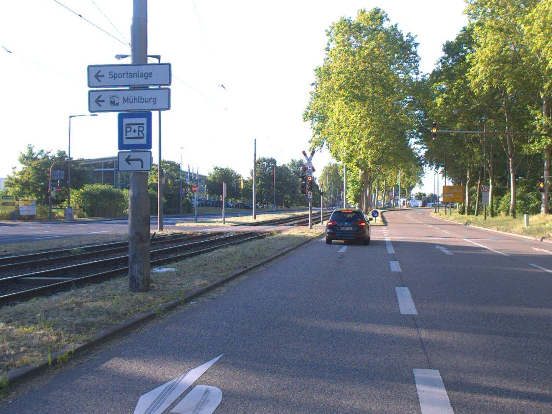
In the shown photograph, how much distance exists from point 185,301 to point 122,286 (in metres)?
2.01

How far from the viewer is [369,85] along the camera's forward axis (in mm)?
64278

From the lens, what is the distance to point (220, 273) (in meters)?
12.6

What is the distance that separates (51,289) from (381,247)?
14638 millimetres

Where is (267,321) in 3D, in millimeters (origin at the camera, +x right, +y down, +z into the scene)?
(-114, 1478, 8184)

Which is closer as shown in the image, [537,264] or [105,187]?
[537,264]

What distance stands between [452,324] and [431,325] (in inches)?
13.4

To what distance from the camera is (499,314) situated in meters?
8.71

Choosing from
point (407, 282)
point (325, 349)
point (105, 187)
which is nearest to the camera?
point (325, 349)

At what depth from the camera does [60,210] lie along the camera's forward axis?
67383 millimetres

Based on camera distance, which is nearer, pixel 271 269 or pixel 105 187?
pixel 271 269

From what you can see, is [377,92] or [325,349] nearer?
[325,349]

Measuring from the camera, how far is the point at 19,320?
286 inches

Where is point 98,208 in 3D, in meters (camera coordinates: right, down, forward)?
(-20.50, 0.18, 70.32)

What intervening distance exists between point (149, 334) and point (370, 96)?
50.6 m

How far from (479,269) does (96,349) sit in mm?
11206

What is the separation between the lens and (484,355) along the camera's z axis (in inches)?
248

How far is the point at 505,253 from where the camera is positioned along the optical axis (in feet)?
67.8

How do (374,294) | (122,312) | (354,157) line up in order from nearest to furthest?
(122,312) < (374,294) < (354,157)

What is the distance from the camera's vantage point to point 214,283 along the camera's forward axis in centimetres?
1121

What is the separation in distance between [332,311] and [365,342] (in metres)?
2.14

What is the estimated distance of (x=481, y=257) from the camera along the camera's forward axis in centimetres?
1905

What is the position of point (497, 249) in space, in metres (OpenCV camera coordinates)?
(8.32, 1.52, 22.40)
